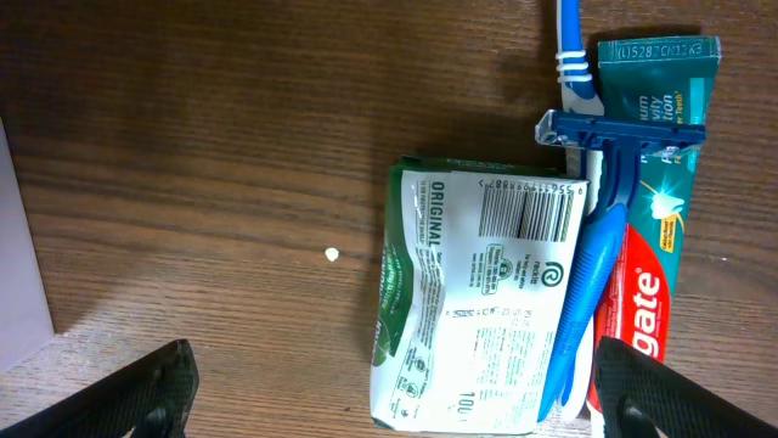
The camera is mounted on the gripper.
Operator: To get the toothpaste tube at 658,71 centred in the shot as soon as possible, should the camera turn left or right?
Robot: right
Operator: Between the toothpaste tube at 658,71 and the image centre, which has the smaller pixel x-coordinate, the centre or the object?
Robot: the centre
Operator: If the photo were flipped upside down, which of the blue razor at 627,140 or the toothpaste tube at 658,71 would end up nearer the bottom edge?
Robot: the toothpaste tube
